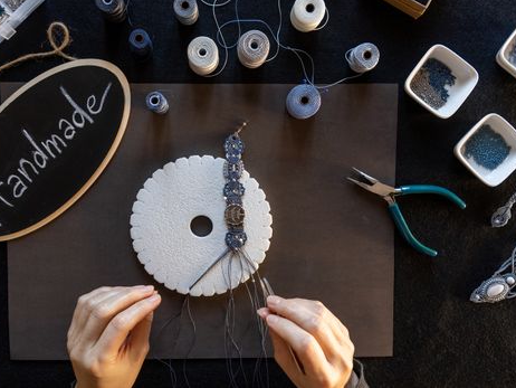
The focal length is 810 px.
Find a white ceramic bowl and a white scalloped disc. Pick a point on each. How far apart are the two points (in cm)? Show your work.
White ceramic bowl: at (510, 159), depth ≈ 86.1 cm
White scalloped disc: at (178, 236), depth ≈ 85.1 cm
Offset in the image plane ≈ 36.4 cm
Depth offset = 86.1 - 85.1 = 1.0 cm
Total distance = √(offset in the image plane² + depth offset²) = √(36.4² + 1.0²) = 36.4 cm
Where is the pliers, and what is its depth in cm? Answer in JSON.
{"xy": [395, 209], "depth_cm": 85.7}
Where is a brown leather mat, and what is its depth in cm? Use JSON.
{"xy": [296, 194], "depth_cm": 86.4}
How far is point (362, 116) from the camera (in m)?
0.87
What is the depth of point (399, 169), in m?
0.88
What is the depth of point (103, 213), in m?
0.86
